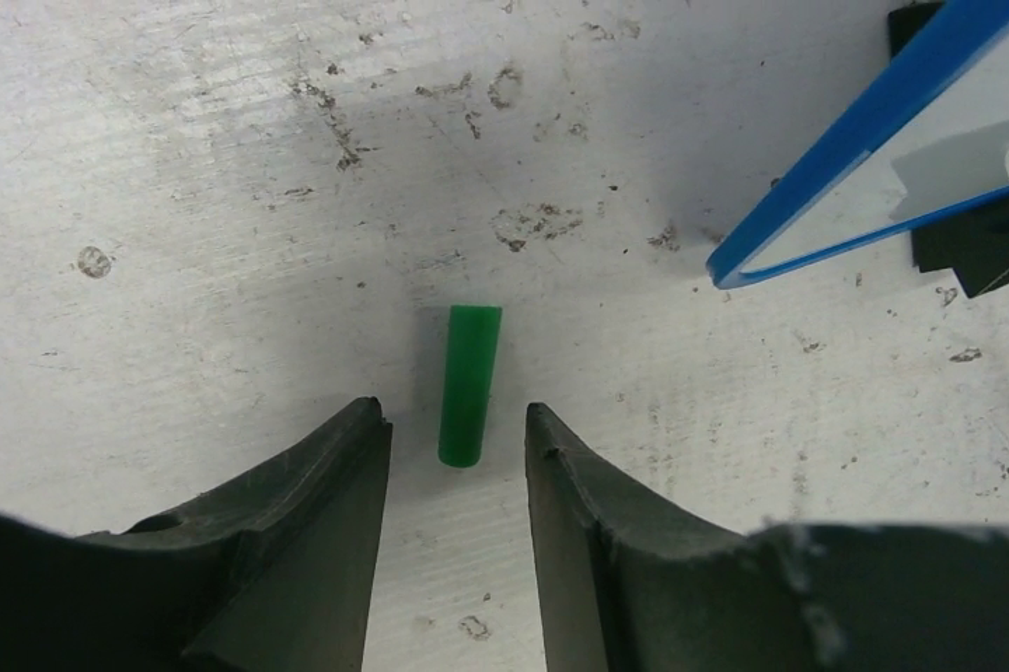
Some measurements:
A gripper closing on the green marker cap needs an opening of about 0.011 m.
